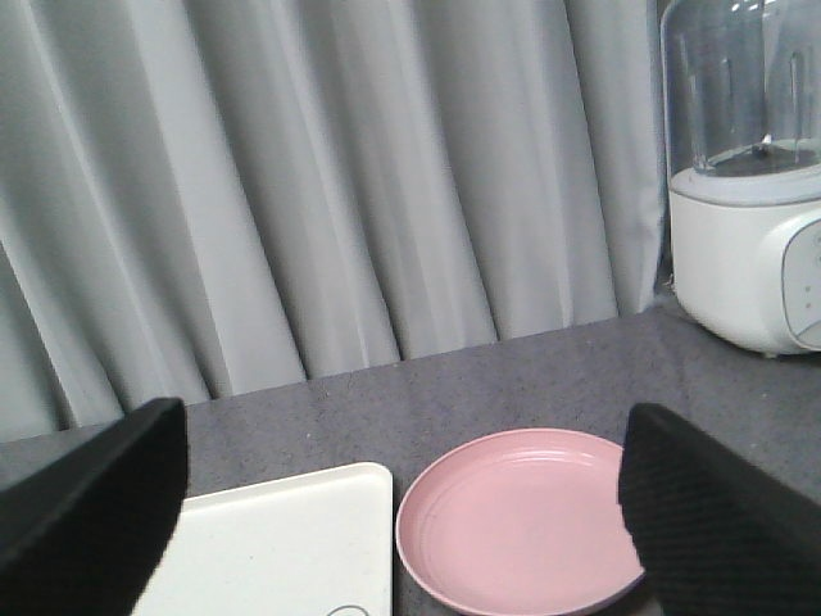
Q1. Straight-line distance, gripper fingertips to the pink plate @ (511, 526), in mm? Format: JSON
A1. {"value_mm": 413}

